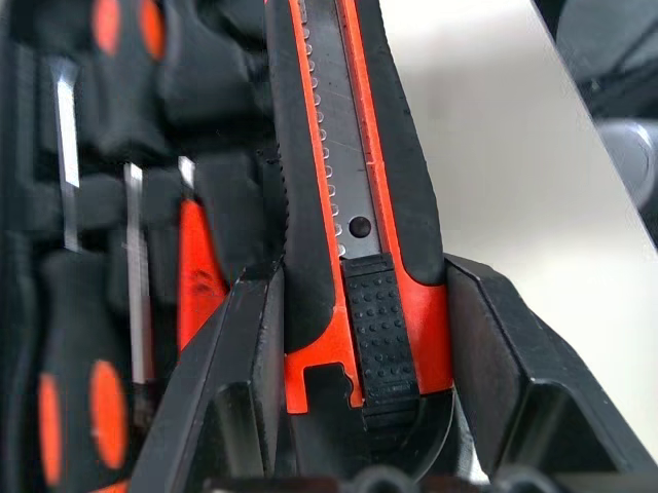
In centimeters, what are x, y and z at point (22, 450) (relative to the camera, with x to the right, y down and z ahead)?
(-9.1, 6.0, 11.9)

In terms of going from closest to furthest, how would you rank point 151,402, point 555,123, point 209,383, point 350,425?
point 209,383, point 350,425, point 151,402, point 555,123

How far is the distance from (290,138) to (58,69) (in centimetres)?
12.8

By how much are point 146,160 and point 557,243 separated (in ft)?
0.544

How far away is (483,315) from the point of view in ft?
0.235

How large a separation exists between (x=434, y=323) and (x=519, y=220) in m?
0.100

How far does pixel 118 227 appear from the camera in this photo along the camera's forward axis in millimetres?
144

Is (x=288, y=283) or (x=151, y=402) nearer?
(x=288, y=283)

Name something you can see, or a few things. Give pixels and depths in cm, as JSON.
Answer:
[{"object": "black-and-orange utility knife", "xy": [350, 196], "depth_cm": 10.0}]

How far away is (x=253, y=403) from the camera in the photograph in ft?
0.200

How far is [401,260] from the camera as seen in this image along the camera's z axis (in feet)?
0.307

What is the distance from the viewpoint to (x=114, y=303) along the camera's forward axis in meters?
0.138

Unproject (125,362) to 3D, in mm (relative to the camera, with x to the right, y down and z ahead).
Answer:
(-66, 37, 131)

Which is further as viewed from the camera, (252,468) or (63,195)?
(63,195)

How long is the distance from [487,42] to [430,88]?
0.043 metres

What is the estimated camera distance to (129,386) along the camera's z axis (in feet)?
0.419

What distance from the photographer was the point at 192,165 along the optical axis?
150mm

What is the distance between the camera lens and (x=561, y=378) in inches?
2.37
